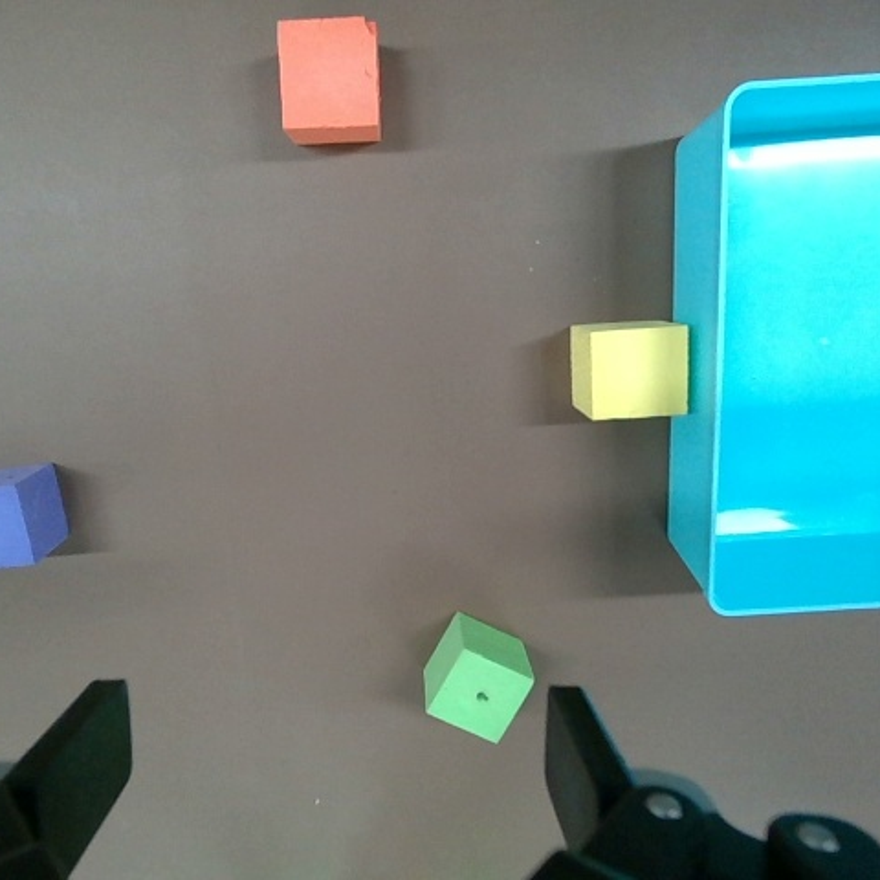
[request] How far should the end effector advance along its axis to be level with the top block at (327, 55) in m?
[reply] 0.294 m
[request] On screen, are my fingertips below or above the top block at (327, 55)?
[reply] below
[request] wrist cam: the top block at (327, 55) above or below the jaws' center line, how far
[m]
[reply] 0.261 m up
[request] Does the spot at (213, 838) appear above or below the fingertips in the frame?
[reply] below
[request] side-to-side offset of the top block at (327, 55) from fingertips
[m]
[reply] 0.025 m to the left
